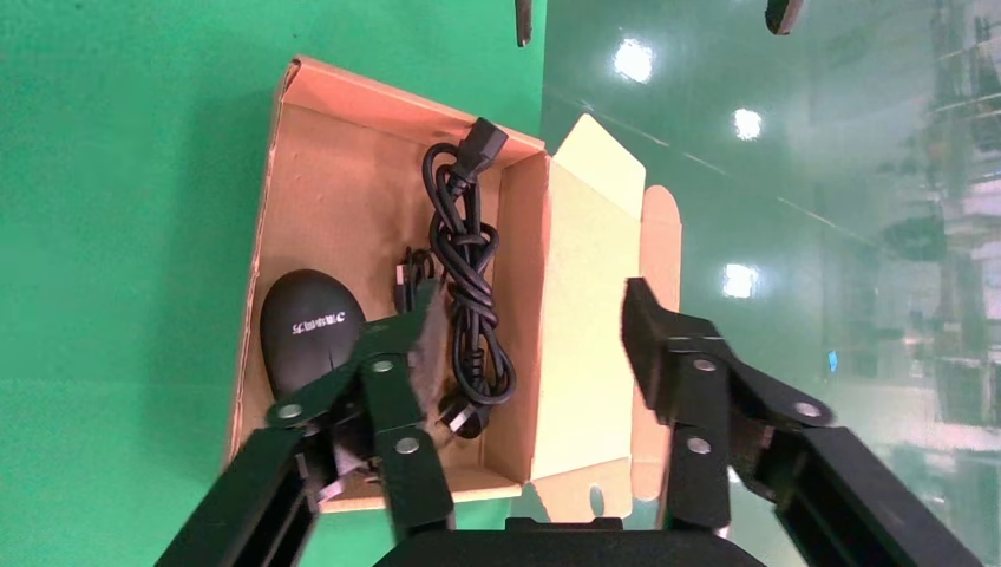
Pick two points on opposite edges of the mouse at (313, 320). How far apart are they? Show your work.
Actual size ≈ 5.7 cm
Endpoints: (261, 347), (356, 299)
Size in the image = √((356 − 261)² + (347 − 299)²) = 106 px
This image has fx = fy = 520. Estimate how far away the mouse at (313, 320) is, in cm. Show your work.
Distance = focal length × actual size / size in the image = 520 × 5.7 / 106 = 28.0 cm
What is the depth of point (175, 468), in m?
0.260
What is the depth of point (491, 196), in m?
0.357
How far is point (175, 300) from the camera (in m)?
0.267
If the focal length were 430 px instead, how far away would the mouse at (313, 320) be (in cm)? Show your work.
Distance = focal length × actual size / size in the image = 430 × 5.7 / 106 = 23.1 cm
